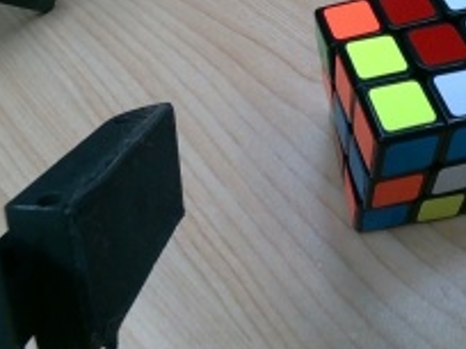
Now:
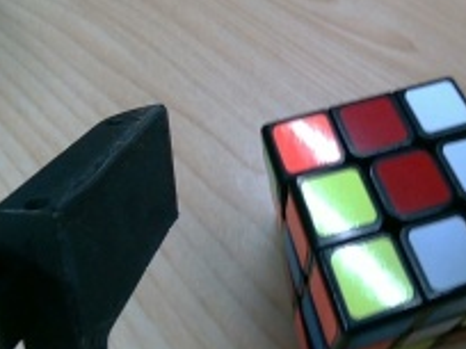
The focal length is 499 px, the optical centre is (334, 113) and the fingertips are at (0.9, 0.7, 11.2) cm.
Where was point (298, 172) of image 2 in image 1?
[344, 38]
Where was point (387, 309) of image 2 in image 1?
[414, 126]
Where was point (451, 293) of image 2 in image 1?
out of view
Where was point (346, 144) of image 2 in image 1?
[384, 20]
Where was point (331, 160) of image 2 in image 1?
[372, 30]
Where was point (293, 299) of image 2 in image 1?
[342, 164]
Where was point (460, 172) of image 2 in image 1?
out of view
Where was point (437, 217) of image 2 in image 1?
[458, 68]
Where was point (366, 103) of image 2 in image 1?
out of view
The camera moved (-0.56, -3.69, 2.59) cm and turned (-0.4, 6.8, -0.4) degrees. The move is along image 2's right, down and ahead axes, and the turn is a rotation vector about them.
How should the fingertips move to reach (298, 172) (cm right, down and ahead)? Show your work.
Same point in image 1: (344, 38)
Lens distortion: small
Without the rotation = (344, 38) rotated by (0.4, -6.8, 0.4) degrees = (285, 34)
Parallax in y = 34 − 172 = -138 px
Pixels from centre = 34 − 113 = -79 px
Depth = (focal length × move down − pixels from centre × move ahead) / parallax = (499 × (-3.69) − (-79) × 2.59) / (-138) = (-1841.31 − (-204.61)) / (-138) = -1636.7 / (-138) = 11.9 cm
Right of the camera = (x − centre x) × depth / focal length = (298 − 334) × 11.9 / 499 = -0.9 cm
Down from the camera = (y − centre y) × depth / focal length = (172 − 113) × 11.9 / 499 = 1.4 cm
From the fingertips = (right, down, depth) − fingertips = (-0.9, 1.4, 11.9) − (0.9, 0.7, 11.2) = (-1.8, 0.7, 0.7) cm
Would the fingertips close on that exact spot? yes
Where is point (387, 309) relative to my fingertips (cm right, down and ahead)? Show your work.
Same point in image 1: (414, 126)
Lens distortion: small
Without the rotation = (414, 126) rotated by (0.4, -6.8, 0.4) degrees = (354, 123)
Parallax in y = 123 − 309 = -186 px
Pixels from centre = 123 − 113 = 10 px
Depth = (focal length × move down − pixels from centre × move ahead) / parallax = (499 × (-3.69) − 10 × 2.59) / (-186) = (-1841.31 − 25.9) / (-186) = -1867.21 / (-186) = 10.0 cm
Right of the camera = (x − centre x) × depth / focal length = (387 − 334) × 10.0 / 499 = 1.1 cm
Down from the camera = (y − centre y) × depth / focal length = (309 − 113) × 10.0 / 499 = 3.9 cm
From the fingertips = (right, down, depth) − fingertips = (1.1, 3.9, 10.0) − (0.9, 0.7, 11.2) = (0.2, 3.2, -1.2) cm
Would the fingertips close on that exact spot? no
